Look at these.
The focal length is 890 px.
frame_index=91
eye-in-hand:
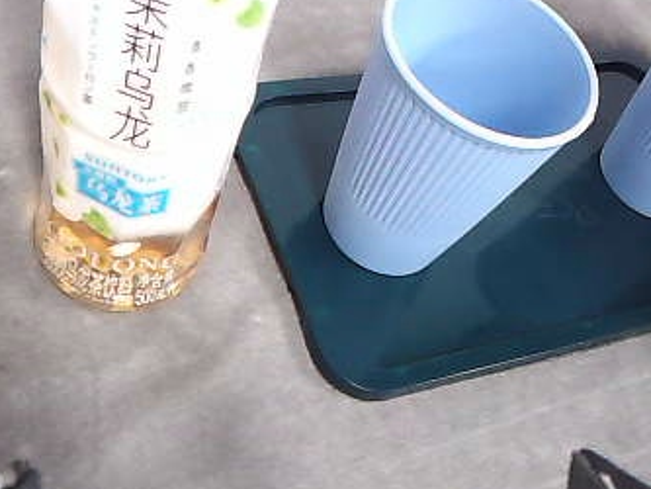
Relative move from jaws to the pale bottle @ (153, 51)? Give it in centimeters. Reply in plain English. 4.1 cm to the left, 4.3 cm up and 13.3 cm forward, gripper frame.
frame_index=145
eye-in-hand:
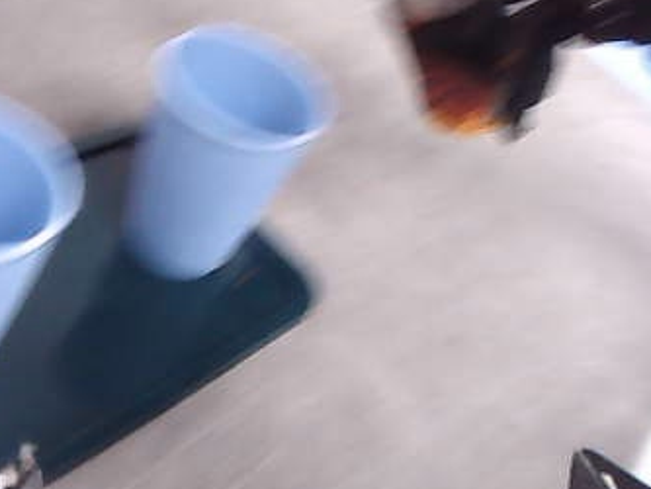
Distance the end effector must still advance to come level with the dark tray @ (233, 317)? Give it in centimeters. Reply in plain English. About 34.3 cm along the axis.
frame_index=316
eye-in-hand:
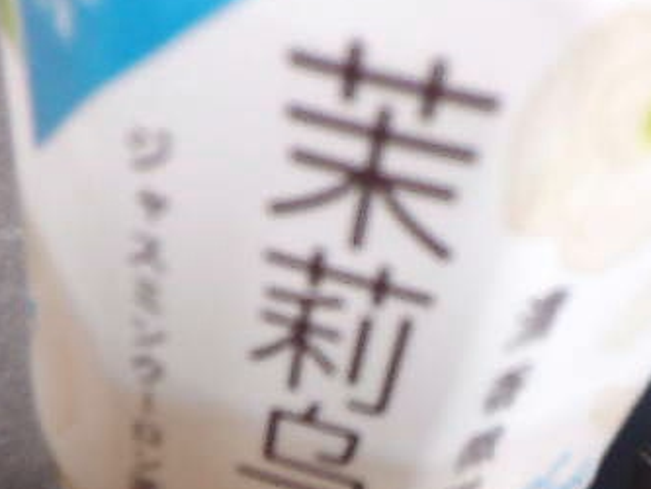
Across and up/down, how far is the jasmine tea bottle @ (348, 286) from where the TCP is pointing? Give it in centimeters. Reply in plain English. 0.2 cm to the right and 4.8 cm up, then it's aligned.
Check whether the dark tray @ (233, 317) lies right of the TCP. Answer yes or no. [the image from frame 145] No
